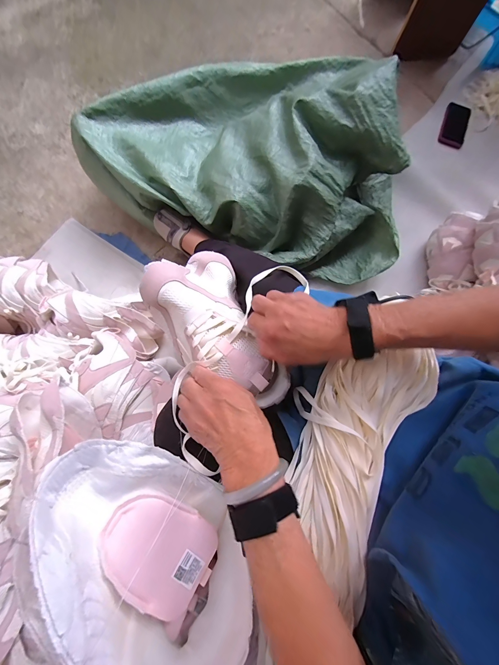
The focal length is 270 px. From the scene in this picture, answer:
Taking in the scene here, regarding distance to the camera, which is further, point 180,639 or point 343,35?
point 343,35

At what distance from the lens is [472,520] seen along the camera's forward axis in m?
0.212

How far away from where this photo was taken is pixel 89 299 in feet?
1.939

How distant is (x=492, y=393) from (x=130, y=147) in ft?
2.680

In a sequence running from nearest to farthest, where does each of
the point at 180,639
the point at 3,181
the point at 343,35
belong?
the point at 180,639 → the point at 3,181 → the point at 343,35

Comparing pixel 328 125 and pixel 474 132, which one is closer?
pixel 328 125

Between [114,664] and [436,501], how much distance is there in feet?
0.971

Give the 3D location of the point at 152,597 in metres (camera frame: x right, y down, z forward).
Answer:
(-0.091, 0.248, 0.256)

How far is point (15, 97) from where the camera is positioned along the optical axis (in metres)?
0.934

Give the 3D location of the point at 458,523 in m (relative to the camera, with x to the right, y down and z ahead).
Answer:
(0.167, 0.153, 0.218)

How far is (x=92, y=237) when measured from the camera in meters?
0.803

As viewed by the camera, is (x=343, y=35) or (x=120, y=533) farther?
(x=343, y=35)

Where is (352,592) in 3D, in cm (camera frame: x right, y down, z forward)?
(10.2, 26.0, 27.2)

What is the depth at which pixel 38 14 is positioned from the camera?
1.043m

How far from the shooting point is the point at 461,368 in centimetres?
35.1

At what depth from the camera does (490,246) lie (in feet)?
1.963

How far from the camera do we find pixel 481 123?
96.8 cm

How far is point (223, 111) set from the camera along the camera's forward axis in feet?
2.474

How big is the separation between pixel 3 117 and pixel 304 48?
1.107 meters

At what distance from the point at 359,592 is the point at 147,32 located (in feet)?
5.550

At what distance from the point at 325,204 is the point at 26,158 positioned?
37.72 inches

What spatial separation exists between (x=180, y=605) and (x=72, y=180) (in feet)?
3.485

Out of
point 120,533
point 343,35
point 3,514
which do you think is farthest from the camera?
point 343,35
